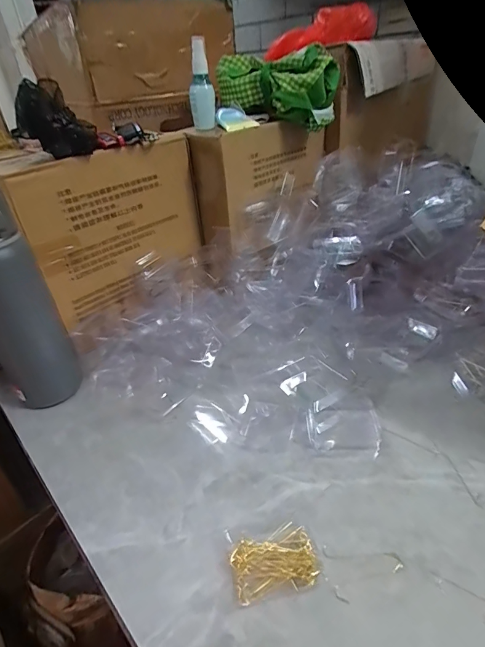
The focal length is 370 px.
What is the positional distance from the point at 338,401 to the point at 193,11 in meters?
0.740

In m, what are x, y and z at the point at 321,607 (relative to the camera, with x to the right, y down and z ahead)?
(0.062, 0.221, 0.292)

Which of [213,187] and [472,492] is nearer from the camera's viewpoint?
[472,492]

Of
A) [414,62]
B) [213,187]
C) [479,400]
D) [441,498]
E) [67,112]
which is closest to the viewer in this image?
[441,498]

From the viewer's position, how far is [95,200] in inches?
21.00

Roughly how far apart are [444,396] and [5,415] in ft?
1.850

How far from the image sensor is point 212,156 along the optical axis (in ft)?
1.987

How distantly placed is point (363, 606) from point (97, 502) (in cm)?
26.3

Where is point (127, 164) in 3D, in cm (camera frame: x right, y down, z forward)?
(-16.9, -23.3, 54.9)

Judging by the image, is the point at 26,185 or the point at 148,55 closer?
the point at 26,185

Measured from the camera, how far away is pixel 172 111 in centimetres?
77.0

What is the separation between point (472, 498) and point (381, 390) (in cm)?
15.4

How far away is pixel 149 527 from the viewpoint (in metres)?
0.356

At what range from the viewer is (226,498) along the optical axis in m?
0.379

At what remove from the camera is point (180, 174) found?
23.98 inches

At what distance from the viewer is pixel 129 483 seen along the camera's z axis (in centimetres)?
40.3

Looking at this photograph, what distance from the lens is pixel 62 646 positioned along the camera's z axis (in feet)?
2.025

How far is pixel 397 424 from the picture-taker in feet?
1.423

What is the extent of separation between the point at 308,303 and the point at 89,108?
0.565 meters

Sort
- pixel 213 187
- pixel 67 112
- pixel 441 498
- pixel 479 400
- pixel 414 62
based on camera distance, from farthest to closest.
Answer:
pixel 414 62 > pixel 213 187 > pixel 67 112 > pixel 479 400 > pixel 441 498

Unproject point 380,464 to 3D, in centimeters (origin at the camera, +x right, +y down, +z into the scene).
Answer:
(14.5, 14.8, 39.4)

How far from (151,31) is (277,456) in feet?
2.539

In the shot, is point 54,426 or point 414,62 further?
point 414,62
